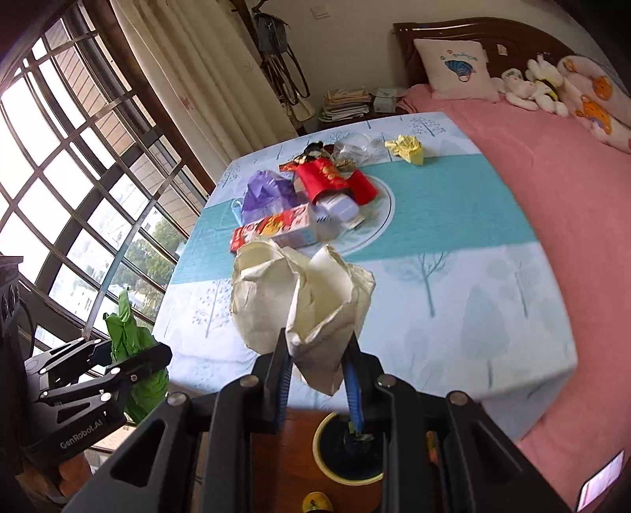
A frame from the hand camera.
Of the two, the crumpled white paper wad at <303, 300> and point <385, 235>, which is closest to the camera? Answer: The nearer one is the crumpled white paper wad at <303, 300>.
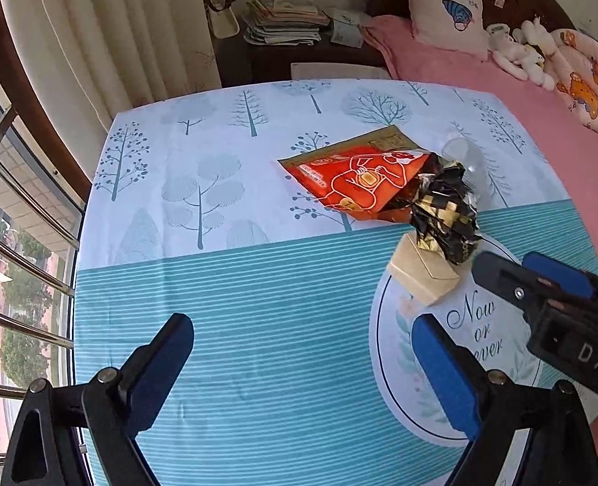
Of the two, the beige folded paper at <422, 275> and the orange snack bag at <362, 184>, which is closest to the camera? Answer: The nearer one is the beige folded paper.
